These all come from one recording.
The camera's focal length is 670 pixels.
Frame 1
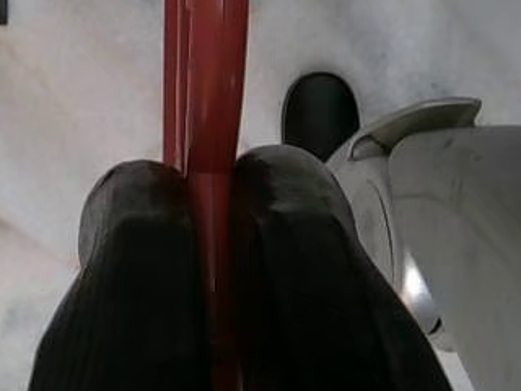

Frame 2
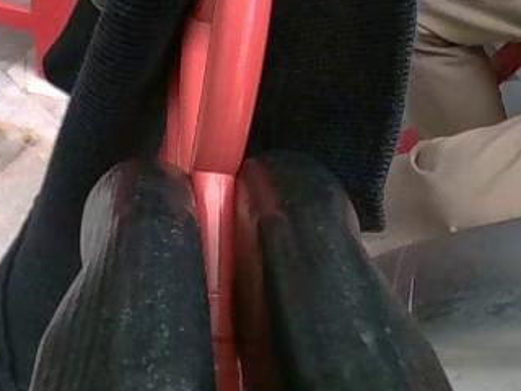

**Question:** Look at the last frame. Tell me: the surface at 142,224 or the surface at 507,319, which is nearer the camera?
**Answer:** The surface at 142,224, by the look of it.

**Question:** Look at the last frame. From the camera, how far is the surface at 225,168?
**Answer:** Around 9.3 cm.

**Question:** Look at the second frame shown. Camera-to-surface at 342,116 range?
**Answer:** Approximately 12.0 cm.

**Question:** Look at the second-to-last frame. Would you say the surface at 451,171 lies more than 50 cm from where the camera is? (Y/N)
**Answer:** N

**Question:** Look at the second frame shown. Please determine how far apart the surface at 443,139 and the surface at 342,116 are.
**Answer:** I get 63.8 cm.

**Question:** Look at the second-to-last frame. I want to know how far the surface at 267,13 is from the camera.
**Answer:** It's about 60.0 cm away.

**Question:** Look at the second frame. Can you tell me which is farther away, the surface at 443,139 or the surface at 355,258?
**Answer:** The surface at 443,139 is more distant.

